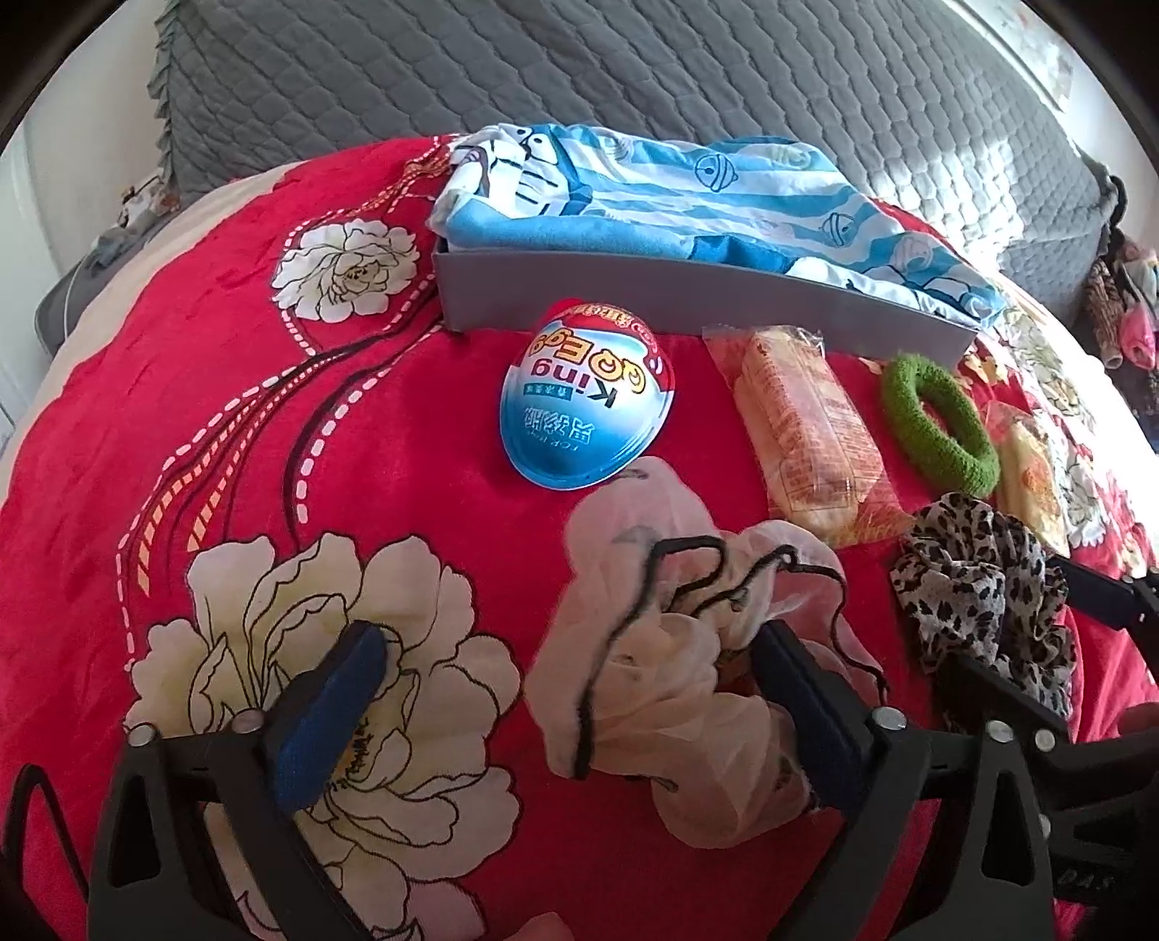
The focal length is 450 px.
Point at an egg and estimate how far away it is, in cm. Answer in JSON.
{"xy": [590, 398], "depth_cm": 12.0}
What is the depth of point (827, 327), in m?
0.18
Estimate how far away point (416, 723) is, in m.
0.10
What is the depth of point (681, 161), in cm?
27.9
